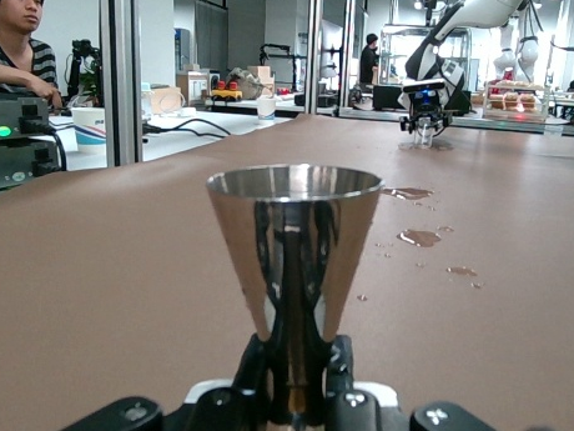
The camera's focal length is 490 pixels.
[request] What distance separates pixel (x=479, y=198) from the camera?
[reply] About 70.4 centimetres.
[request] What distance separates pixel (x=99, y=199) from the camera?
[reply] About 61.7 centimetres.
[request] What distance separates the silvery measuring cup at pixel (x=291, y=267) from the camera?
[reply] About 11.5 centimetres.
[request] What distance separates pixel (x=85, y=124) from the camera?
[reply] About 96.6 centimetres.
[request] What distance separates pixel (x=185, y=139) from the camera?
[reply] About 121.1 centimetres.
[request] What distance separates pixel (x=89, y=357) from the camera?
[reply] About 29.4 centimetres.
